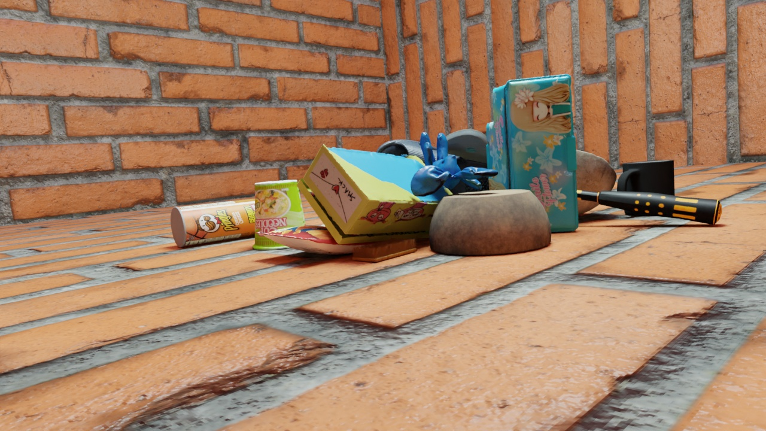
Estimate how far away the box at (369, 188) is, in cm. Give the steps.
Opposite edges: (306, 198), (440, 199)
Physical size ≈ 19.6 cm
Size in the image = √((440 - 306)² + (199 - 198)²) = 134 px
Focal length ≈ 550 px
Depth = focal length × physical size / size in the image = 550 × 19.6 / 134 = 80.4 cm
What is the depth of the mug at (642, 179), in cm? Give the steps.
Opposite edges: (618, 179), (674, 177)
Physical size ≈ 9.4 cm
Size in the image = √((674 - 618)² + (179 - 177)²) = 56 px
Depth = focal length × physical size / size in the image = 550 × 9.4 / 56 = 92.3 cm
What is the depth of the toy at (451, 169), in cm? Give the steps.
Opposite edges: (414, 173), (497, 173)
Physical size ≈ 12.0 cm
Size in the image = 497 - 414 = 83 px
Depth = focal length × physical size / size in the image = 550 × 12.0 / 83 = 79.5 cm
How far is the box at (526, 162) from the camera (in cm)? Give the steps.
Opposite edges: (544, 76), (552, 232)
Physical size ≈ 23.8 cm
Size in the image = √((552 - 544)² + (232 - 76)²) = 156 px
Depth = focal length × physical size / size in the image = 550 × 23.8 / 156 = 83.9 cm
